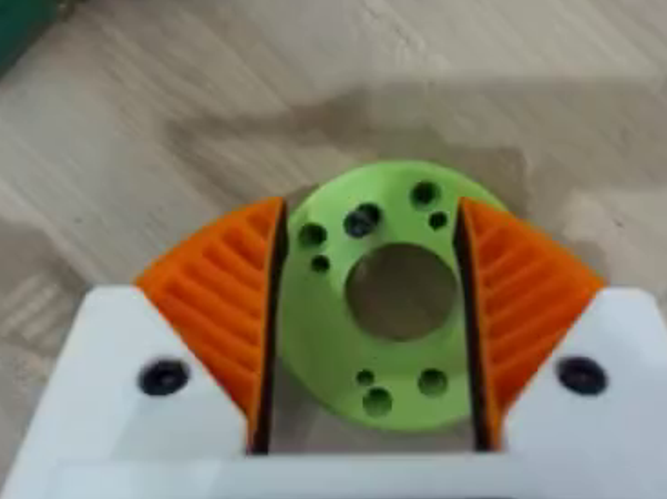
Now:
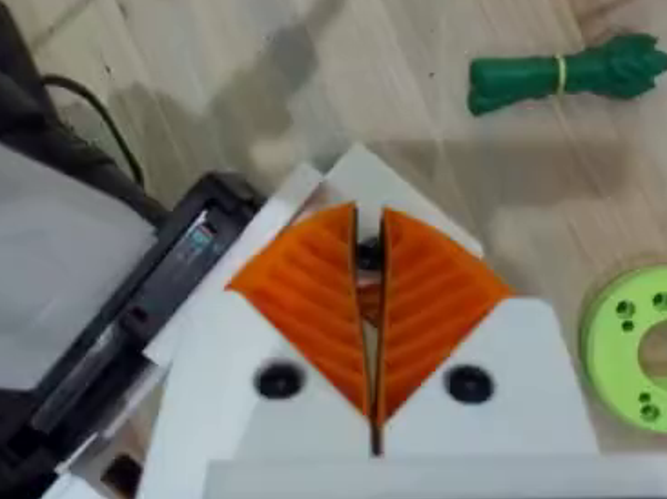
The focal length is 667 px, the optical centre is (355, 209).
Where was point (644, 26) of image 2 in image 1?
out of view
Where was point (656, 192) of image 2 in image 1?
[294, 79]
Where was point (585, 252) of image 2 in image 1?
[236, 210]
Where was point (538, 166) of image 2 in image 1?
[112, 116]
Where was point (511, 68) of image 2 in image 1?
out of view
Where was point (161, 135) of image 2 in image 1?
out of view
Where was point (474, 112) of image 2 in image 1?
out of view
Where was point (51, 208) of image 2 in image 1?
out of view
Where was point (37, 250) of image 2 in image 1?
out of view
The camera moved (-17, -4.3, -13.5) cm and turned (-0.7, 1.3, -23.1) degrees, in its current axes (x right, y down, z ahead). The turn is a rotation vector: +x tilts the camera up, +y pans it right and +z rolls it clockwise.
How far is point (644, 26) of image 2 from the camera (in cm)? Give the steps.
Match in image 1: out of view, so can't triangulate
Depth ≈ 35.5 cm
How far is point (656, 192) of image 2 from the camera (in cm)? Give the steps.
Match in image 1: (294, 79)
Lens distortion: small
Without the rotation = (294, 79) rotated by (0.7, -1.3, 23.1) degrees = (337, 54)
Disparity in x = 337 − 656 = -319 px
Pixels from centre = 337 − 355 = -18 px
Depth = (focal length × move right − pixels from centre × move ahead) ÷ disparity = (667 × (-17) − (-18) × (-13.5)) ÷ (-319) = (-11339 − 243) ÷ (-319) = -11582 ÷ (-319) = 36.3 cm
